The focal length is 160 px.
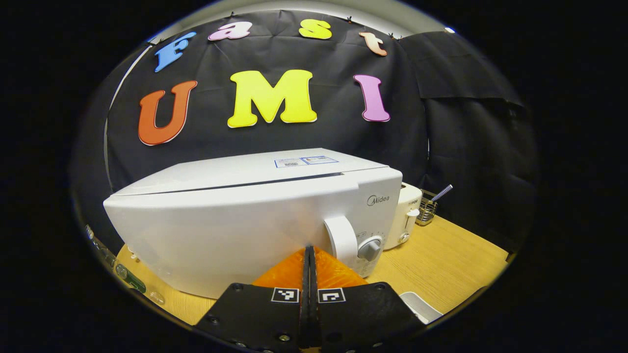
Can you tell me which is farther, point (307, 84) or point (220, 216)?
point (307, 84)

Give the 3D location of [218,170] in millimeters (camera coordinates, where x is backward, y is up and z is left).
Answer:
(-171, 12, 119)

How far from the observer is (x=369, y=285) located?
6.3 cm

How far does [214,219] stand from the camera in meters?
0.101

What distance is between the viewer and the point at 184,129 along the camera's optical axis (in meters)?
0.401

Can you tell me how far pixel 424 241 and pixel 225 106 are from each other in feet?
2.593

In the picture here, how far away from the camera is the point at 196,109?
40.4 cm

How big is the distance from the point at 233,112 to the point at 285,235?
1.772 ft

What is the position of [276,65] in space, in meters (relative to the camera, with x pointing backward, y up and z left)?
(-0.466, 0.526, 0.149)

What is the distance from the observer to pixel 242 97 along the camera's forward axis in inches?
18.14

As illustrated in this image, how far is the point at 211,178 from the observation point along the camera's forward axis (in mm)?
139

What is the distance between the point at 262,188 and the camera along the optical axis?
0.117 metres

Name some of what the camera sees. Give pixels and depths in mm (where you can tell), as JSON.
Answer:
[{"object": "small wire basket", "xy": [428, 210]}, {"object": "white boxy microwave oven", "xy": [255, 215], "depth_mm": 110}, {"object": "light wooden table", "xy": [442, 260]}, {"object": "cream toaster", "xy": [408, 215], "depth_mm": 259}, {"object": "white shallow tray", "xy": [416, 306]}, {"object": "white curved handle", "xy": [339, 240], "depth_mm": 117}]

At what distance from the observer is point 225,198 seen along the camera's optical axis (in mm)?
103

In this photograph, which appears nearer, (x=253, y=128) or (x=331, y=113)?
(x=253, y=128)

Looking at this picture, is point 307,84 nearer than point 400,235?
No

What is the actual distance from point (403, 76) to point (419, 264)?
3.147 feet

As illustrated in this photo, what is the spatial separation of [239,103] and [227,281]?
1.931 feet
